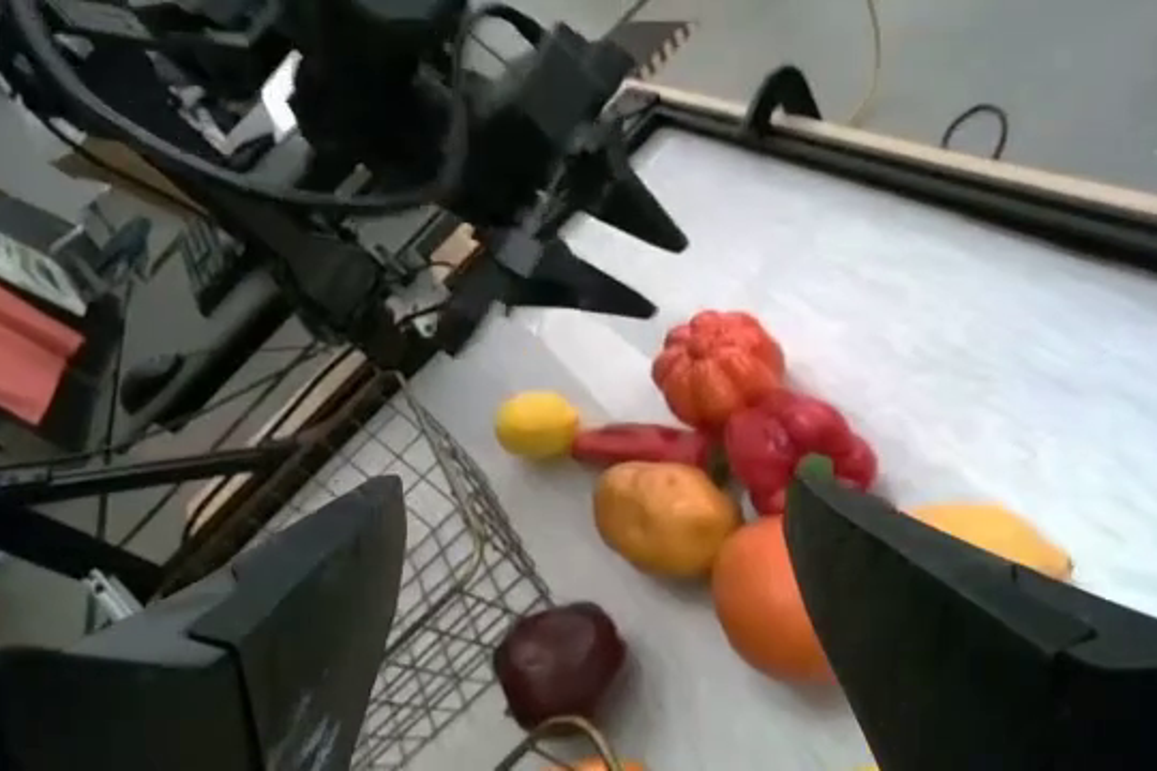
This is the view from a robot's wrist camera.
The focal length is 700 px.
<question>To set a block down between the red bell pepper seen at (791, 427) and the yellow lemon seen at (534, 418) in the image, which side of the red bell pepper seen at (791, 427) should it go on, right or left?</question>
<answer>left</answer>
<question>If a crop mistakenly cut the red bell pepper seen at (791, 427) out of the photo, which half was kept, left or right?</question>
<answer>left</answer>
